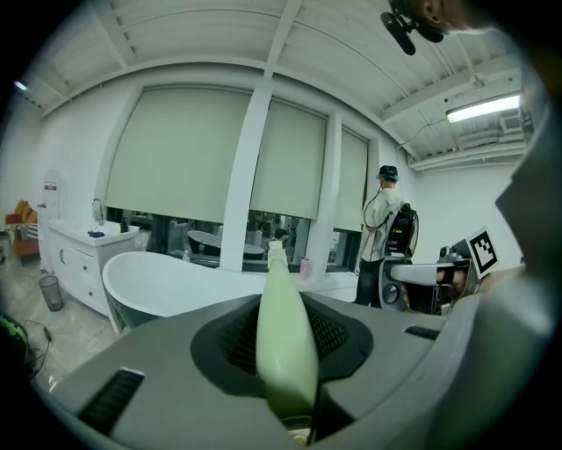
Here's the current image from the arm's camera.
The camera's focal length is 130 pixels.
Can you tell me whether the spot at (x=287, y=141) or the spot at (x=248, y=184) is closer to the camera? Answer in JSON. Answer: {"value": "spot at (x=248, y=184)"}
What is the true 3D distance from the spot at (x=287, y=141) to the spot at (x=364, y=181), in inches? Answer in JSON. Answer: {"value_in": 51}
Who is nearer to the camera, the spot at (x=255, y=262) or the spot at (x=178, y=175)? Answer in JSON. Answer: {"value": "spot at (x=178, y=175)"}
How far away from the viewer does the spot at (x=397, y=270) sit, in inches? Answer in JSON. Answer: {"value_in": 6}
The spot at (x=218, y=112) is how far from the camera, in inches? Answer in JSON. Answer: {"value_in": 43}
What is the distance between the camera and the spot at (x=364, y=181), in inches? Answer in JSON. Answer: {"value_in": 69}
